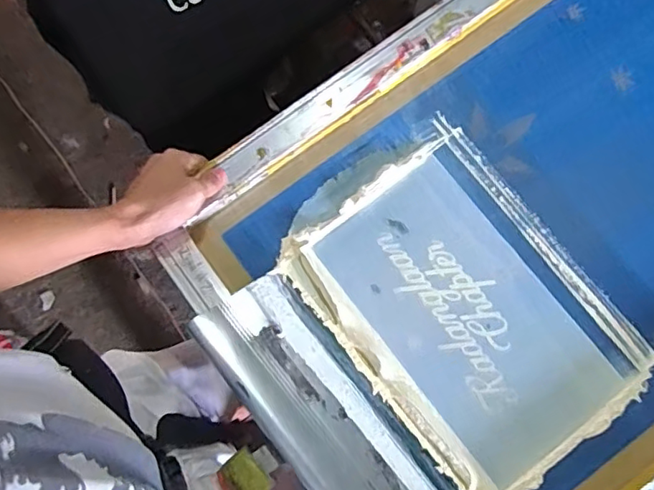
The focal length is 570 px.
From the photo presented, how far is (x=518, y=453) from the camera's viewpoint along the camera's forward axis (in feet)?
1.81

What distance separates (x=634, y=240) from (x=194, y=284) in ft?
1.50

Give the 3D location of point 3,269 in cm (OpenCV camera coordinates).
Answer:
(-26.5, 2.0, 45.8)

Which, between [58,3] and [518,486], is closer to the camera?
[518,486]

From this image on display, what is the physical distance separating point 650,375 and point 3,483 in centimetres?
56.5

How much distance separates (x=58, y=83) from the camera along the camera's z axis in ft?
5.43

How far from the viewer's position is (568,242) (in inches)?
23.79

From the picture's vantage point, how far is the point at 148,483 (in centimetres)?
42.1

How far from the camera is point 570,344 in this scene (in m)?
0.58

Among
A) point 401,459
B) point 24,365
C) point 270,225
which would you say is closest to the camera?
point 24,365

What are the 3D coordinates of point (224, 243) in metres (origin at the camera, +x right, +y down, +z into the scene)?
(-0.107, -0.001, 0.595)

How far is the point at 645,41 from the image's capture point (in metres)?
0.67

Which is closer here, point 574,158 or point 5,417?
point 5,417

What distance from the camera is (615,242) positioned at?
0.60 meters

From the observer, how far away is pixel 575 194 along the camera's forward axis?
62.0 centimetres

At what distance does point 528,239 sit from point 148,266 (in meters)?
1.14

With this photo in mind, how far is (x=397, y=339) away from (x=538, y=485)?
0.19m

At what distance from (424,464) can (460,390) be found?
82mm

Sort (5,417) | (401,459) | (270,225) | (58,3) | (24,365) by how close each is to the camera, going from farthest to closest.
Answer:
(58,3) → (270,225) → (401,459) → (24,365) → (5,417)

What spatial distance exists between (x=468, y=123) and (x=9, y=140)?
1.40 m

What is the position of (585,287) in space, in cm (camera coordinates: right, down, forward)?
(26.5, 4.4, 59.3)

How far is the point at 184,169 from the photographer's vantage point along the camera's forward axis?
1.781ft

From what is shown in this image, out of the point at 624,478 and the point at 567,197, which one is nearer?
the point at 624,478
